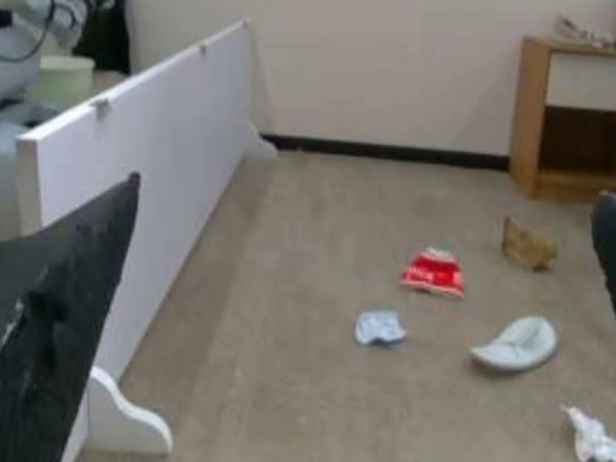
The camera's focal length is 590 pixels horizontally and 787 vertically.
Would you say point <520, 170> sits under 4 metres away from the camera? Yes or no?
yes
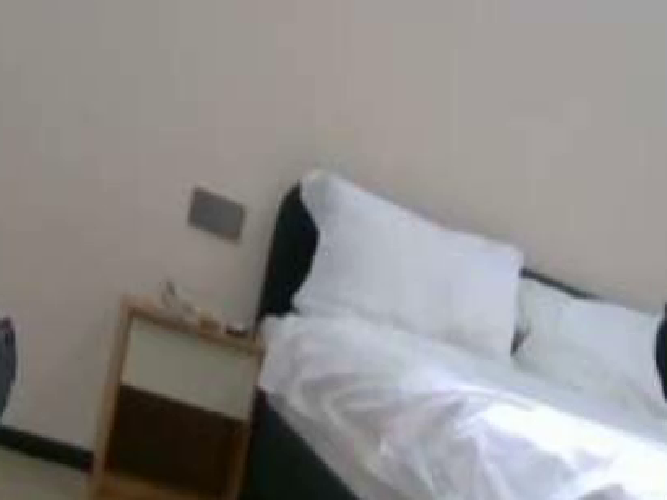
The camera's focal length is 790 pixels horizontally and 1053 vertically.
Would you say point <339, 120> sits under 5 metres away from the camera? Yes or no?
yes
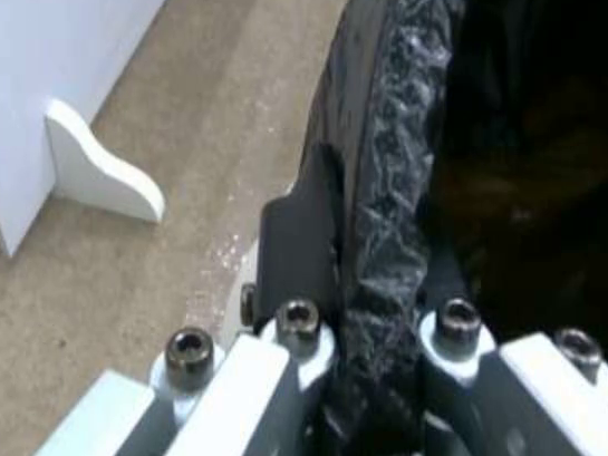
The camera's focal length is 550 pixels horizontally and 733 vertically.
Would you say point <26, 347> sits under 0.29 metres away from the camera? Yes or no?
no
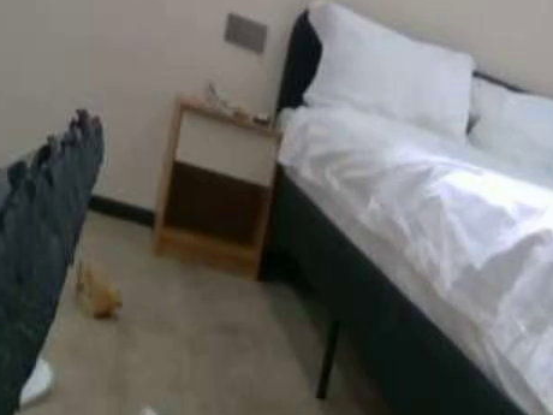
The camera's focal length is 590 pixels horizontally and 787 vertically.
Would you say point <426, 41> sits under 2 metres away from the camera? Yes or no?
no
